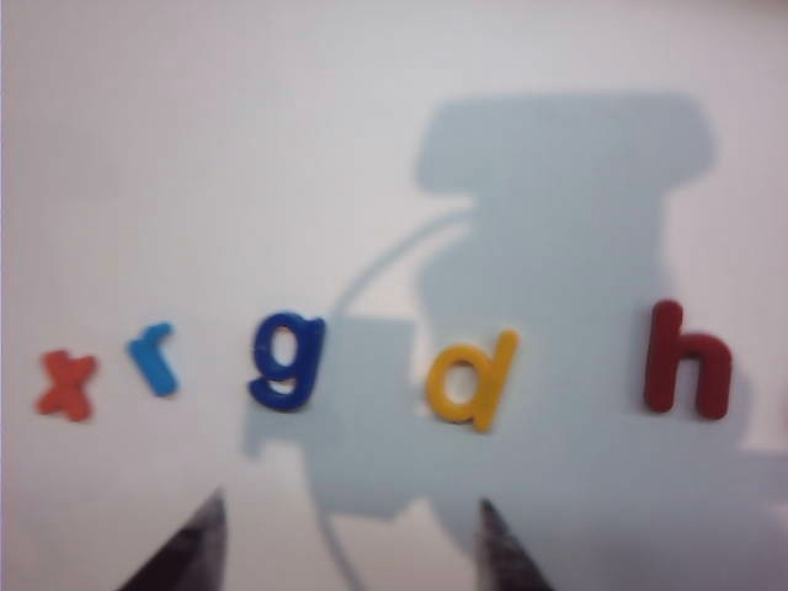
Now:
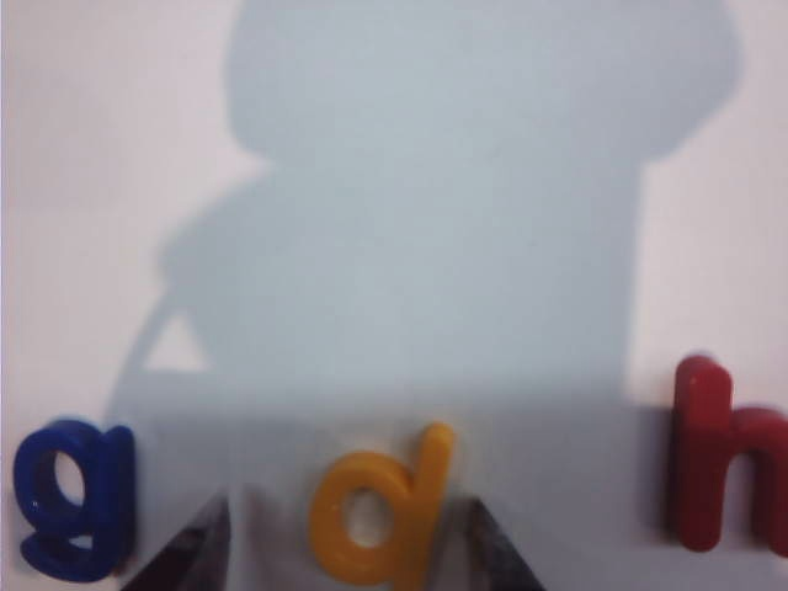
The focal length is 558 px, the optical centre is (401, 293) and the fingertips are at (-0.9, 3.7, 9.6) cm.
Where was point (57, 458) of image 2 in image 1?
[278, 335]
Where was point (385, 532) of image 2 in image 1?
[470, 393]
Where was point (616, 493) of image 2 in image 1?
[612, 379]
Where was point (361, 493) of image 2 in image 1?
[459, 366]
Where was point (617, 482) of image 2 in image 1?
[613, 372]
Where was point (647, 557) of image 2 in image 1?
[626, 420]
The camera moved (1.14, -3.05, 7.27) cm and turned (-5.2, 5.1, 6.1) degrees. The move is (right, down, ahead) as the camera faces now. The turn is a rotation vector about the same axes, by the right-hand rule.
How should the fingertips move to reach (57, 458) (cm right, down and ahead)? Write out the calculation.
Same point in image 1: (278, 335)
Lens distortion: small
Without the rotation = (278, 335) rotated by (5.2, -5.1, -6.1) degrees = (228, 300)
Disparity in x = 228 - 57 = 171 px
Pixels from centre = 228 - 401 = -173 px
Depth = (focal length · move right - pixels from centre · move ahead) / disparity = (558 · 1.14 - (-173) · 7.27) / 171 = (636.12 - (-1257.71)) / 171 = 1893.83 / 171 = 11.1 cm
Right of the camera = (x - centre x) · depth / focal length = (57 - 401) · 11.1 / 558 = -6.8 cm
Down from the camera = (y - centre y) · depth / focal length = (458 - 293) · 11.1 / 558 = 3.3 cm
Offset = (right, down, depth) - fingertips = (-6.8, 3.3, 11.1) - (-0.9, 3.7, 9.6) = (-5.9, -0.4, 1.5) cm
Between the fingers? no
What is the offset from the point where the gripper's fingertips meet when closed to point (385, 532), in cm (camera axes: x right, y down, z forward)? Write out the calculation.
Same point in image 1: (470, 393)
Lens distortion: small
Without the rotation = (470, 393) rotated by (5.2, -5.1, -6.1) degrees = (427, 336)
Disparity in y = 336 - 532 = -196 px
Pixels from centre = 336 - 293 = 43 px
Depth = (focal length · move down - pixels from centre · move ahead) / disparity = (558 · (-3.05) - 43 · 7.27) / (-196) = (-1701.9 - 312.61) / (-196) = -2014.51 / (-196) = 10.3 cm
Right of the camera = (x - centre x) · depth / focal length = (385 - 401) · 10.3 / 558 = -0.3 cm
Down from the camera = (y - centre y) · depth / focal length = (532 - 293) · 10.3 / 558 = 4.4 cm
Offset = (right, down, depth) - fingertips = (-0.3, 4.4, 10.3) - (-0.9, 3.7, 9.6) = (0.6, 0.7, 0.7) cm
Between the fingers? yes
